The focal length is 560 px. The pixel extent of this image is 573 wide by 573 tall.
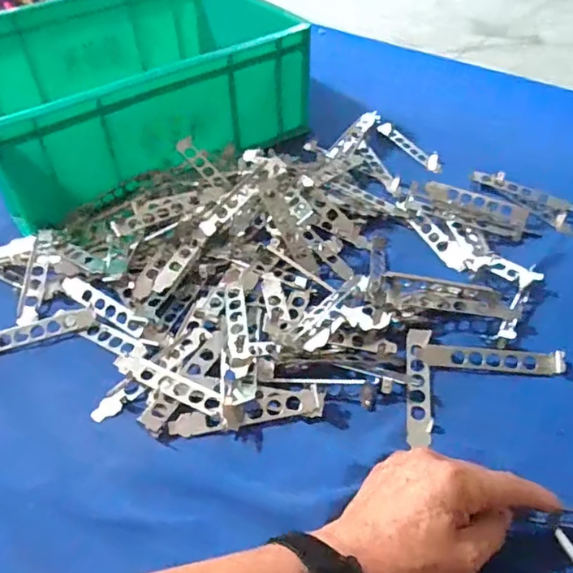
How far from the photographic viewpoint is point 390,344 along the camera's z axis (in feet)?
1.637

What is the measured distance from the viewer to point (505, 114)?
845 millimetres

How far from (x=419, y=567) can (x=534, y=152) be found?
61.8cm

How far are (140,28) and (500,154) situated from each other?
56.0 centimetres

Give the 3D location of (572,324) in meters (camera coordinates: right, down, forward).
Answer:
(0.264, 0.035, 0.512)

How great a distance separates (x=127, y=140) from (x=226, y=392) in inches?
13.09

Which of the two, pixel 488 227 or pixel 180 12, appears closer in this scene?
pixel 488 227

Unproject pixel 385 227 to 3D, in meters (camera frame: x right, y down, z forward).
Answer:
(0.109, -0.065, 0.616)

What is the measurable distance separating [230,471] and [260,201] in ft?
0.924

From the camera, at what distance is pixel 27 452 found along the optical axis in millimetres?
443

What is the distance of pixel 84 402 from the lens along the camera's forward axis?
0.470m

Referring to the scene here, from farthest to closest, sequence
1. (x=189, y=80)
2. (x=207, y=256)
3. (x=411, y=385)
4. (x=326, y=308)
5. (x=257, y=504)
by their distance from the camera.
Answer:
1. (x=189, y=80)
2. (x=207, y=256)
3. (x=326, y=308)
4. (x=411, y=385)
5. (x=257, y=504)

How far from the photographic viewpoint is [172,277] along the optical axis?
55.0cm

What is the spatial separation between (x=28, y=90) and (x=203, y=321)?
49.1cm

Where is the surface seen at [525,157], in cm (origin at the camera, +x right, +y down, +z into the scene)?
(32.4, -17.5, 75.2)

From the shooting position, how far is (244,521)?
0.406 metres

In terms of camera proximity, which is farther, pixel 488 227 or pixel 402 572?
pixel 488 227

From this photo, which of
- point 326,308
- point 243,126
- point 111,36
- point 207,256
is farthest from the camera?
point 111,36

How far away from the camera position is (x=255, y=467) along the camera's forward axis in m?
0.429

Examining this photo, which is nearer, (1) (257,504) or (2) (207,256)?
(1) (257,504)

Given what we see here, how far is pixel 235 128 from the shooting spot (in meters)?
0.709

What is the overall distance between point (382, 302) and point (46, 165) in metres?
0.377

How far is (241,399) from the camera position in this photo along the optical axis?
0.443 metres
